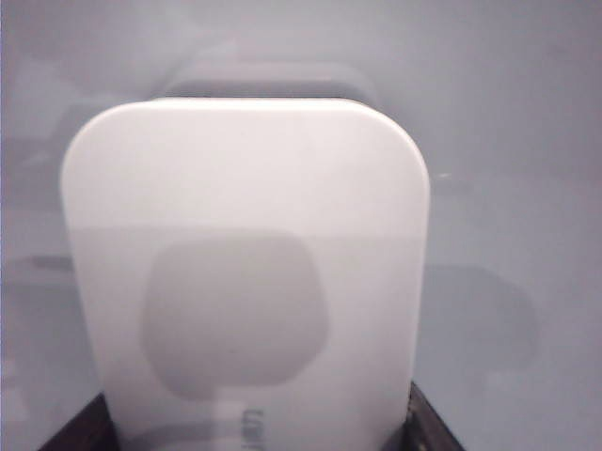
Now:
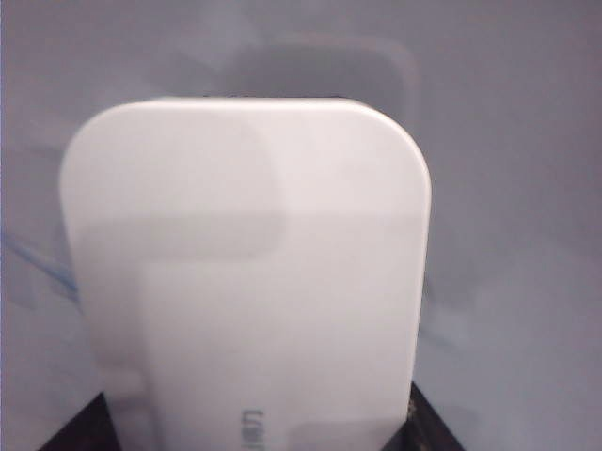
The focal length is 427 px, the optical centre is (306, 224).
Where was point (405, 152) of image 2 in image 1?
moved
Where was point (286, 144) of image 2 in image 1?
moved
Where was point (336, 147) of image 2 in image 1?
moved
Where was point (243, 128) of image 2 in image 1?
moved
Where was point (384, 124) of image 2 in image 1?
on the gripper
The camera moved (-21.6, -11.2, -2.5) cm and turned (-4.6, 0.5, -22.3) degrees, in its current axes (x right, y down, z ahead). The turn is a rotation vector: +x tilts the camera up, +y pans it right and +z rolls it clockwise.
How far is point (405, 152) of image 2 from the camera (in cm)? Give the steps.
In image 1: it moved, so can't triangulate
Estimated depth ≈ 7.2 cm
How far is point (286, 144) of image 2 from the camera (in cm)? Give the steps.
In image 1: it moved, so can't triangulate
Estimated depth ≈ 7.1 cm
